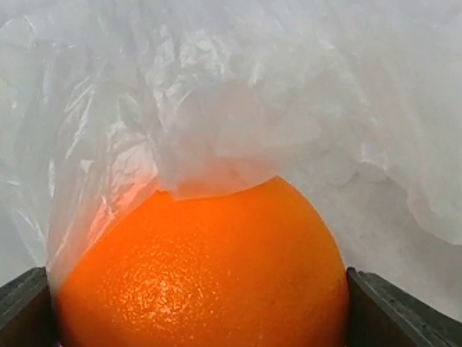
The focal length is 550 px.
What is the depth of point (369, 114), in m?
0.240
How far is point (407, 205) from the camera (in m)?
0.244
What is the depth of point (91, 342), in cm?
11.6
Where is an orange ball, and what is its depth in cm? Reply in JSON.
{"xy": [195, 293], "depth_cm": 11.0}
